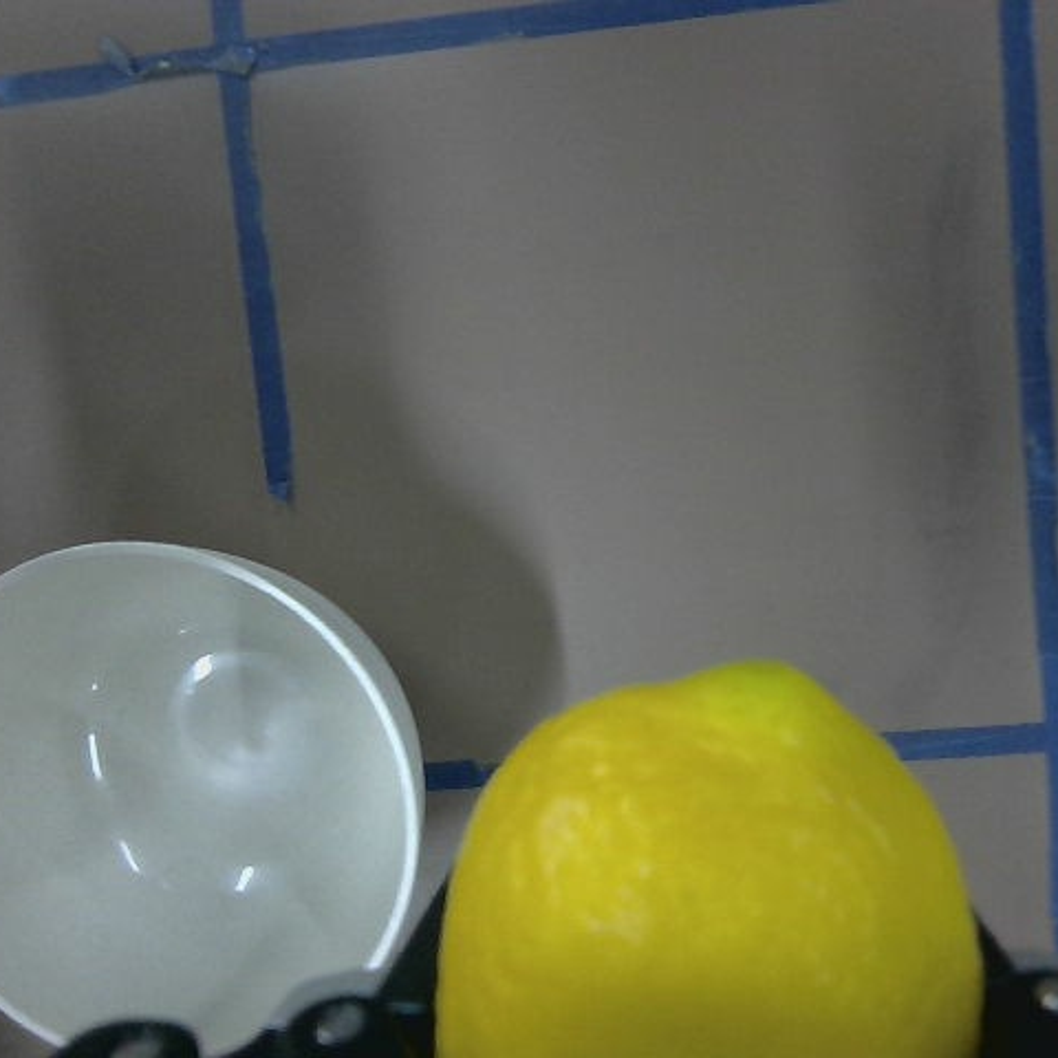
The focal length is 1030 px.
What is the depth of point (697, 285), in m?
0.323
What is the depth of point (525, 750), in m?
0.138
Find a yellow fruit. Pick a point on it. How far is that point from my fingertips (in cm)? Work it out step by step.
Where the fingertips would meet: pixel (683, 898), depth ≈ 16.0 cm
Yellow fruit: pixel (708, 869), depth ≈ 11.4 cm
Ahead = object depth - fingertip depth = 11.4 - 16.0 = -4.6 cm
Right of the fingertips ≈ -0.1 cm
Down from the fingertips ≈ -2.0 cm
Straight-line distance = √(ahead² + right² + down²) = √((-4.6)² + (-0.1)² + (-2.0)²) = 5.0 cm
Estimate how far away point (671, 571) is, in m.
0.334
